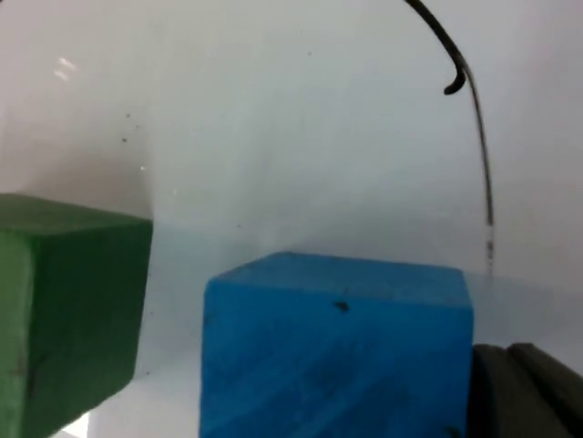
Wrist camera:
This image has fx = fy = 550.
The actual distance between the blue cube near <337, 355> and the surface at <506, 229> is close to 6.8 centimeters.
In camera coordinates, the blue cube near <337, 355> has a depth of 10.0 centimeters.
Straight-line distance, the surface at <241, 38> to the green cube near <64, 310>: 8.8 centimeters.
